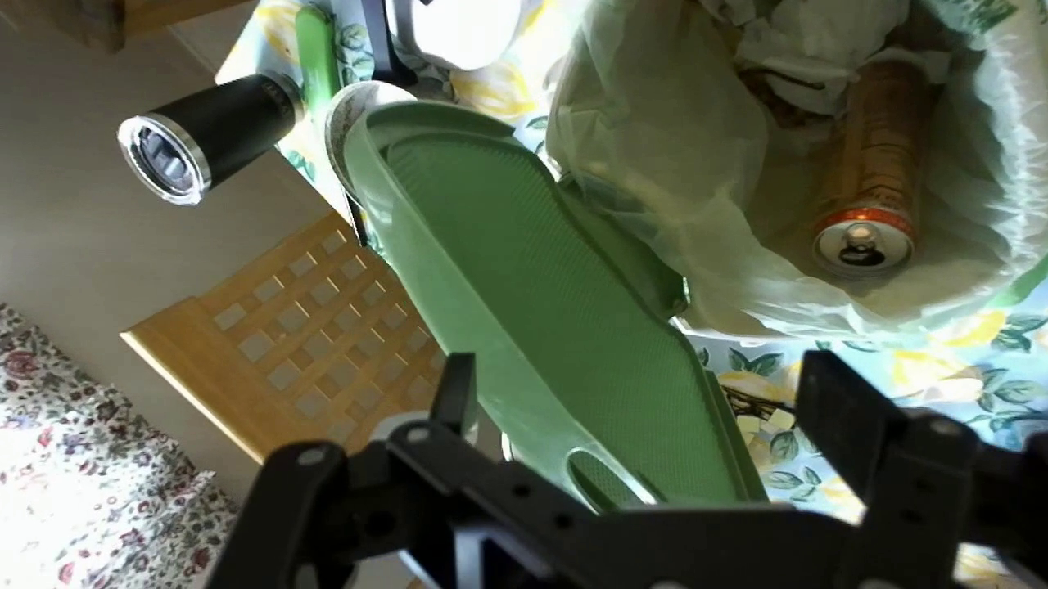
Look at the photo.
Measure the width of the dark cup at (213, 134) from the image. Reply in plain English. -> The dark cup at (213, 134) measures 93 millimeters across.
The dark cup at (213, 134) — how long is it? Reply in plain English. -> From one end to the other, the dark cup at (213, 134) is roughly 174 millimeters.
Estimate the distance between the camera and the lid at (540, 285). Reply in plain English. -> From the lens, the lid at (540, 285) is about 279 millimeters away.
Guess how far the can at (871, 172) is from the lens. Reply in plain English. -> In camera coordinates, the can at (871, 172) has a depth of 361 millimeters.
